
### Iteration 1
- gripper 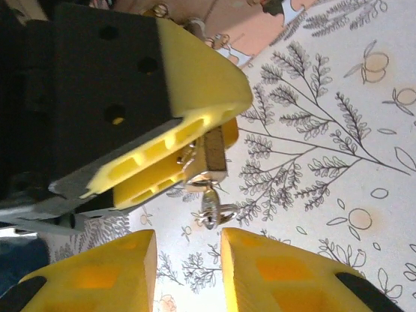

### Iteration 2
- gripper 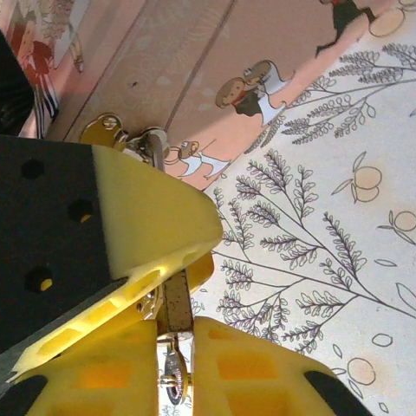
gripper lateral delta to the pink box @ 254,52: Right by 32 millimetres.
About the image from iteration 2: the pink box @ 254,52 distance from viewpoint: 130 millimetres.
